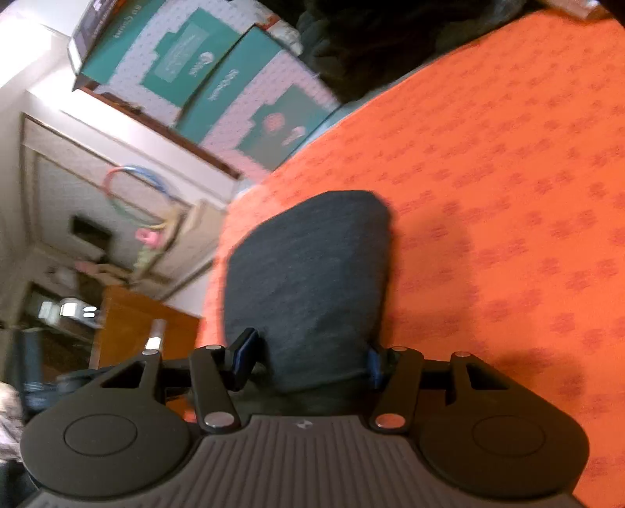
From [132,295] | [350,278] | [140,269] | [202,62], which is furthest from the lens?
[140,269]

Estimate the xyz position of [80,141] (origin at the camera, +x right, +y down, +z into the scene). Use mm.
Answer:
(-2416, -1330, 2204)

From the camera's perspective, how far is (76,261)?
3.622 m

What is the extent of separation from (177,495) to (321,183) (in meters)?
0.276

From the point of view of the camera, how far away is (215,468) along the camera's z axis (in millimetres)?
41

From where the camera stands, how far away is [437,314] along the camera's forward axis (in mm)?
145

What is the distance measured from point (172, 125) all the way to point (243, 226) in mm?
163

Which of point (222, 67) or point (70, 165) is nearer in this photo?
point (222, 67)

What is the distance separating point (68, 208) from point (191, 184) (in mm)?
1992

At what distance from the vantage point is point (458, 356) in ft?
0.270

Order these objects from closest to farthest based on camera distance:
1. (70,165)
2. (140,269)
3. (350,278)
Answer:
(350,278) < (70,165) < (140,269)

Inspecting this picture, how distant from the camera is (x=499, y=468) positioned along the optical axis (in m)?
0.036

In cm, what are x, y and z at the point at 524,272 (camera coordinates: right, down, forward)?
(10.9, 0.3, 11.5)

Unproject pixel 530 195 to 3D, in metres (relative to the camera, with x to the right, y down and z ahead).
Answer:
(0.126, -0.039, 0.124)

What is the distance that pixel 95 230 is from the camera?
332.3 cm

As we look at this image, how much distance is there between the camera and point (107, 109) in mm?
2304

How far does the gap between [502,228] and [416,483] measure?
0.469 feet

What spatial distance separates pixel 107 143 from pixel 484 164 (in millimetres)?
3364

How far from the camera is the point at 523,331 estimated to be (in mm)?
106

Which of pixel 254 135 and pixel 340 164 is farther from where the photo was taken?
pixel 254 135

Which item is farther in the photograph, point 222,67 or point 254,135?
point 254,135

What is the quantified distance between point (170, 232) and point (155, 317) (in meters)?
2.798

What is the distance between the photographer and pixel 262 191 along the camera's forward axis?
0.375 m
